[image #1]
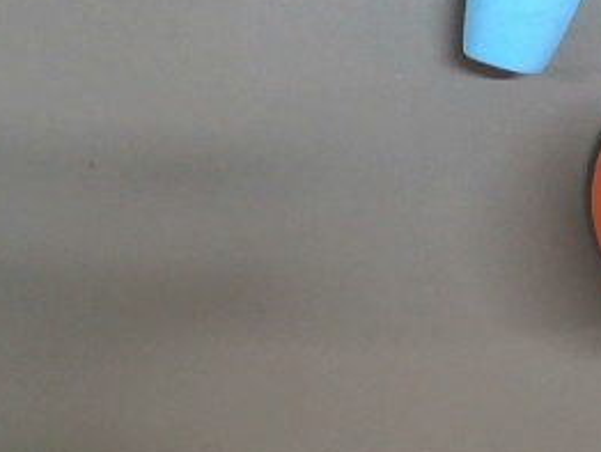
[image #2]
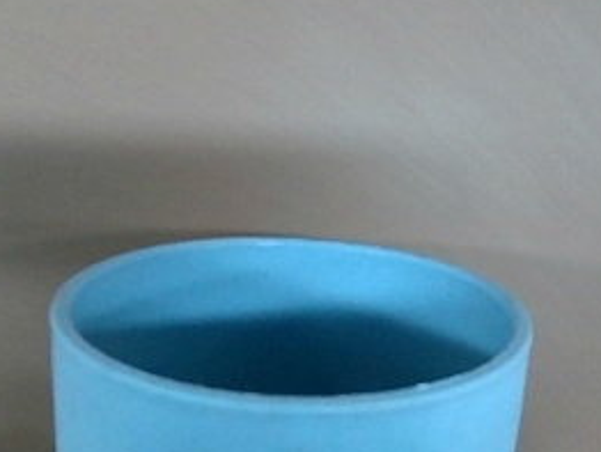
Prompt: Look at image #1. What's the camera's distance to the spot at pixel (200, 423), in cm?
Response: 66 centimeters

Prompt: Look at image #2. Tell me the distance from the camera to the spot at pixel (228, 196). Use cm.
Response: 21 centimeters

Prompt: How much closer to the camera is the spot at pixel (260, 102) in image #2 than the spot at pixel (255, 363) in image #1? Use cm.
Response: 45 centimeters

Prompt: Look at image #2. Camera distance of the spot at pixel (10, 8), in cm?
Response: 20 centimeters

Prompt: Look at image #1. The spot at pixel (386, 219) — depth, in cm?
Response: 62 centimeters

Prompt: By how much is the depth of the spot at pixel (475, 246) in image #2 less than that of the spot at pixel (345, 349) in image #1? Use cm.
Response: 44 centimeters

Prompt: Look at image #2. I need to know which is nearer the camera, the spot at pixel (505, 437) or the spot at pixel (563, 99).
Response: the spot at pixel (505, 437)

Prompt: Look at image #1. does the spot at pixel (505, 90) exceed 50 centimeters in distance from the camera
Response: yes

